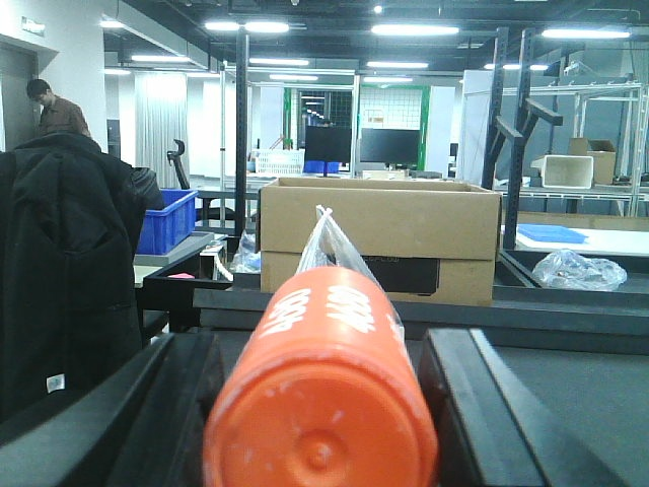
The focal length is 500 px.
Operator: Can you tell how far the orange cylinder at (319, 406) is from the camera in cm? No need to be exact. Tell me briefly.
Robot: Its depth is about 8 cm.
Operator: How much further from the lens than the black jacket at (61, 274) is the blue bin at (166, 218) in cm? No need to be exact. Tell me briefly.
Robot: Estimated 57 cm.
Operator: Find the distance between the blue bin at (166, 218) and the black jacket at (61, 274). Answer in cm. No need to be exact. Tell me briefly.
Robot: I'd say 58 cm.
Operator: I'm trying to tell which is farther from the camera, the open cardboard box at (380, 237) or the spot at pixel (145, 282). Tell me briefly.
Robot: That's the spot at pixel (145, 282).
